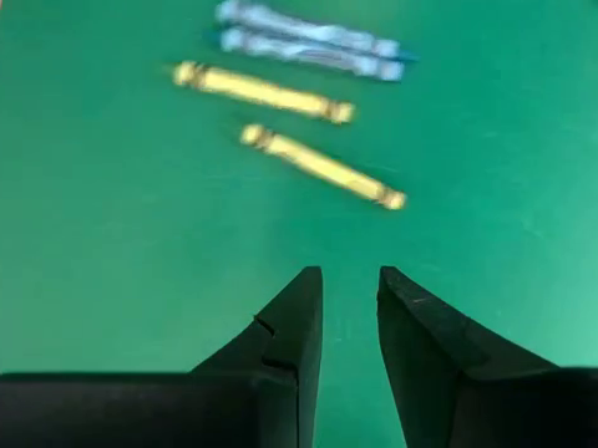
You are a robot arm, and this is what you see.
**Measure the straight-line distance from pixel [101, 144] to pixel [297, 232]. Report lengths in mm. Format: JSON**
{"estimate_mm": 97}

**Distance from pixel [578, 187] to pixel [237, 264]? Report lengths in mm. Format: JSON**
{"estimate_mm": 169}

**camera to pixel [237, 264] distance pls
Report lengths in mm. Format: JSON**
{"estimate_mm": 192}

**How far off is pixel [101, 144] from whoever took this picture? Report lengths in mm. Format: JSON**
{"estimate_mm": 187}

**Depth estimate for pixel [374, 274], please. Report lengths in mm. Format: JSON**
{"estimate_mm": 193}

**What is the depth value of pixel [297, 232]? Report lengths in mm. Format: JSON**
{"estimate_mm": 191}

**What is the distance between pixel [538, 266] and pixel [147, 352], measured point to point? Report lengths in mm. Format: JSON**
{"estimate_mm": 194}

